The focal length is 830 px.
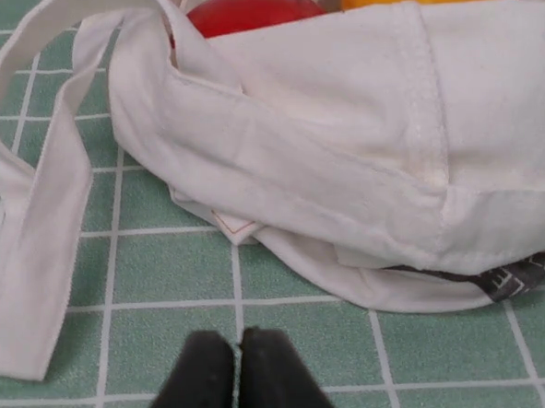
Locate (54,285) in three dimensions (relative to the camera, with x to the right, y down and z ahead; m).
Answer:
(-0.076, 0.029, 0.289)

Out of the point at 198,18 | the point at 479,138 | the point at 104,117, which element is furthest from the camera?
the point at 104,117

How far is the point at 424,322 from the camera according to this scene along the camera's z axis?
0.30 metres

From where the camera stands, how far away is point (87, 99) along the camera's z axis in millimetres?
389

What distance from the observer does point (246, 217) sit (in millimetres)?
285

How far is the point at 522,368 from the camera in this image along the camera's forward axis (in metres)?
0.29

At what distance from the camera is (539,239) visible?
271mm

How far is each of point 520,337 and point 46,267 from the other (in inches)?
6.60

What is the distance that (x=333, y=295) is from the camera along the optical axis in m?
0.31

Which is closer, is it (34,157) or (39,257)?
(39,257)

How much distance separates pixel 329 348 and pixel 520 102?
0.10m

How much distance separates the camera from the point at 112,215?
33.8 cm

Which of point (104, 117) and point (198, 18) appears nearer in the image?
point (198, 18)

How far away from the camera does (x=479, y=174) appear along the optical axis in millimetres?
266

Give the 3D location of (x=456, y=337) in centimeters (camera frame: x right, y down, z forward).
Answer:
(6.4, 4.7, 29.8)

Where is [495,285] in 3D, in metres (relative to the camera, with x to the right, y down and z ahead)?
(0.075, 0.027, 0.289)

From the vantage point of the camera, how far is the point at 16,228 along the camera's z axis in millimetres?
305

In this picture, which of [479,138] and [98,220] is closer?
[479,138]

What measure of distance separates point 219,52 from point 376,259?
9.1cm

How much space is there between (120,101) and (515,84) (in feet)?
0.45

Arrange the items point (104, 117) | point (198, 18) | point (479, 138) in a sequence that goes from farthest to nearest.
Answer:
point (104, 117), point (198, 18), point (479, 138)

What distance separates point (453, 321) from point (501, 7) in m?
0.11

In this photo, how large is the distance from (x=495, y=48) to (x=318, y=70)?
5.6 centimetres
